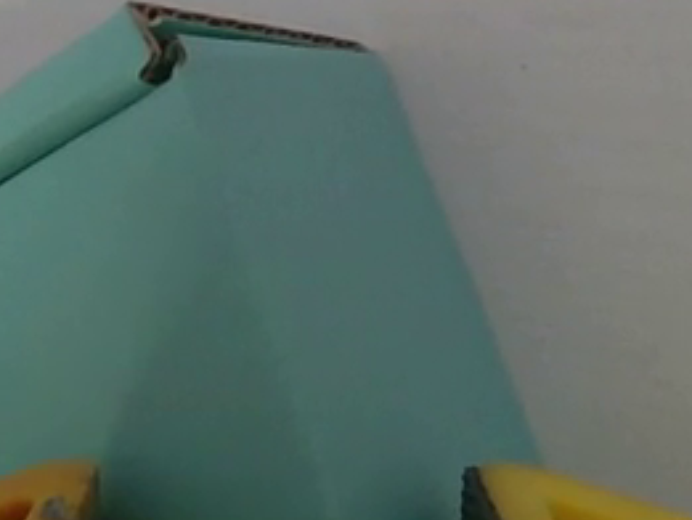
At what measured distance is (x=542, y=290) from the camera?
4.58 inches

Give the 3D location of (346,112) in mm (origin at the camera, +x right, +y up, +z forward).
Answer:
(0, 16, 108)

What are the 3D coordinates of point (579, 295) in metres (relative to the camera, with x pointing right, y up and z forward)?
(0.025, -0.004, 0.114)

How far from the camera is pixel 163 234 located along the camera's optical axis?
3.54 inches

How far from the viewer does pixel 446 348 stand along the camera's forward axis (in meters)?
0.11

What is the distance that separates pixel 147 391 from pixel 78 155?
22mm

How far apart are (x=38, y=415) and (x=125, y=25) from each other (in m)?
0.04

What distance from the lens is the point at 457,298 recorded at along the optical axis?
114 millimetres

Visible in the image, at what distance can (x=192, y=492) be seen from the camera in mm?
90

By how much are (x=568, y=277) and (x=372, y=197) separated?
2.4 cm

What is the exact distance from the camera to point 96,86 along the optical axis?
0.301 feet

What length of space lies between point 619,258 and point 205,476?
0.05 metres

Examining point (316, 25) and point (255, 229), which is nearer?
point (255, 229)

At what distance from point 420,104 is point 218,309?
45mm

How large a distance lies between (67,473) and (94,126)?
1.20 inches

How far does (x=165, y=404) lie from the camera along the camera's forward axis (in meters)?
0.09

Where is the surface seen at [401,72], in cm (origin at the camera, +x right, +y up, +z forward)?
(0.6, 2.2, 12.2)

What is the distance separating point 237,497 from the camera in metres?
0.09

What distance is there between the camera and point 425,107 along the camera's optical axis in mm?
121

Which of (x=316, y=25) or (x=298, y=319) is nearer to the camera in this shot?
(x=298, y=319)
